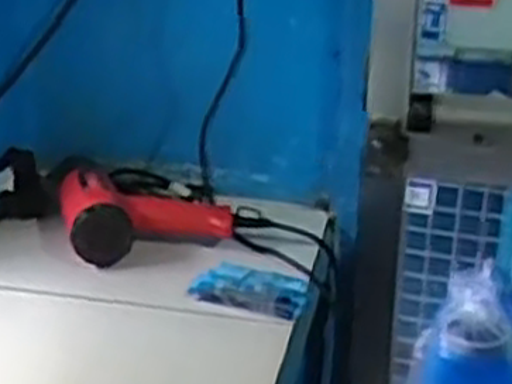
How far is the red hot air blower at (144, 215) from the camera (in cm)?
121.7
